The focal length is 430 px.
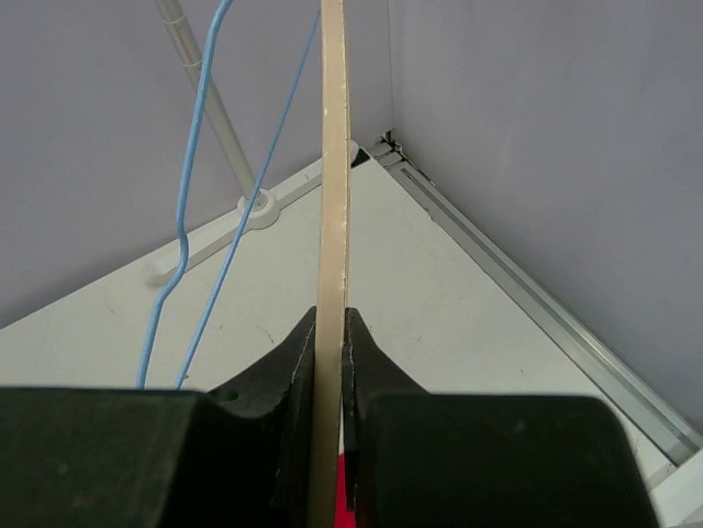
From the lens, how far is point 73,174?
1.705 ft

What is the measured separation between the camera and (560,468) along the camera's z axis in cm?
3.1

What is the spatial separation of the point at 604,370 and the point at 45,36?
2.236ft

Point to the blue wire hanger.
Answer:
[181,237]

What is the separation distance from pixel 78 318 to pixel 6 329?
0.109 m

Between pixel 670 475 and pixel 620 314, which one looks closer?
pixel 670 475

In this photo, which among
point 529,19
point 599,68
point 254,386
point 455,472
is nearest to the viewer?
point 455,472

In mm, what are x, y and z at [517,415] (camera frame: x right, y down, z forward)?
(13, 11, 33)

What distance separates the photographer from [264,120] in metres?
0.601

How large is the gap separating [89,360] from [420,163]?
0.565m

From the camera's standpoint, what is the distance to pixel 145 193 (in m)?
0.588

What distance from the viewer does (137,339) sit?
1.861ft

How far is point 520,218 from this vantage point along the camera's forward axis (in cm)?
55.5

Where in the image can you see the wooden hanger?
(333, 154)

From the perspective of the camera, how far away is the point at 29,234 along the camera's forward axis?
0.542 metres

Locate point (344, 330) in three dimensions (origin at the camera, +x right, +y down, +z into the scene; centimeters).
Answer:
(-0.2, 1.5, 10.5)

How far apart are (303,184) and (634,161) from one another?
17.11 inches

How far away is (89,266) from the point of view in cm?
62.2

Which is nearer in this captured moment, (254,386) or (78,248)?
(254,386)
